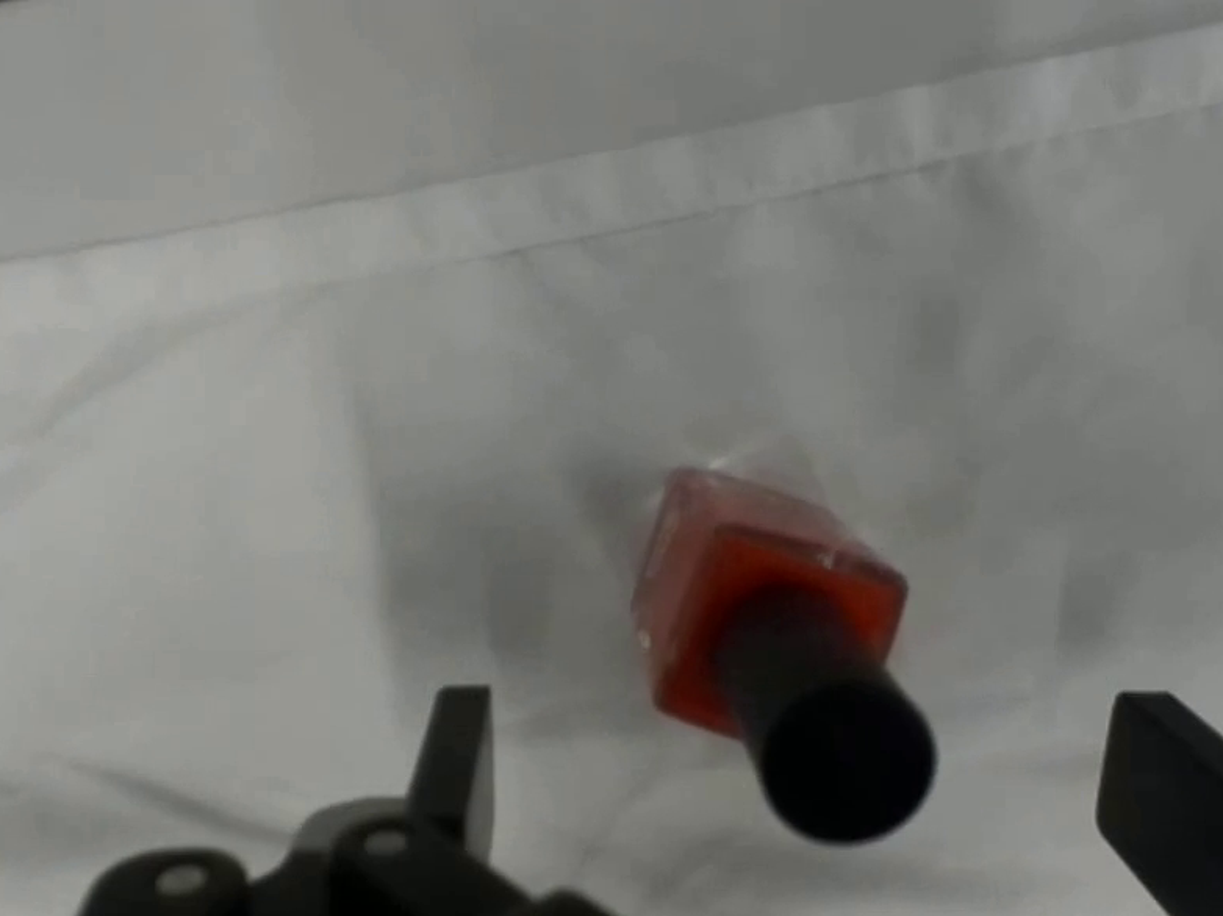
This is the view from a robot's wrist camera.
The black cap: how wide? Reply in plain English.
Looks like 1.6 cm.

